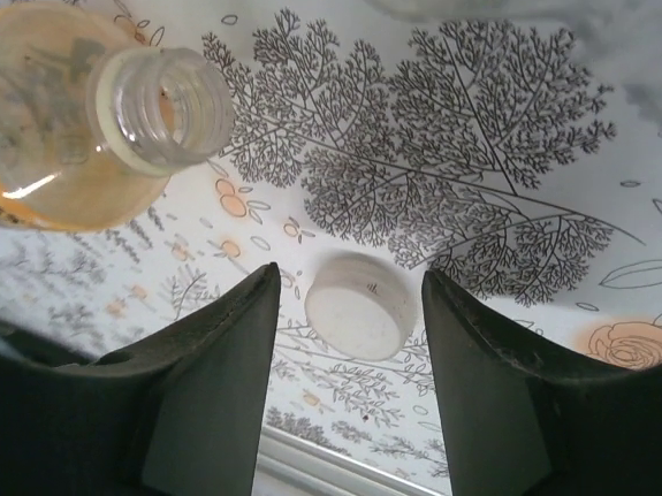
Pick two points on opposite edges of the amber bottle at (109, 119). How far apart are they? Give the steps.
Real span ≈ 5.9 cm
Edge pixels: (109, 21), (109, 227)
Span in pixels = 227 - 21 = 206 px
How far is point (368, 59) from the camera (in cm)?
11.6
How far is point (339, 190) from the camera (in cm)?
14.4
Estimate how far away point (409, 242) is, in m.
0.145
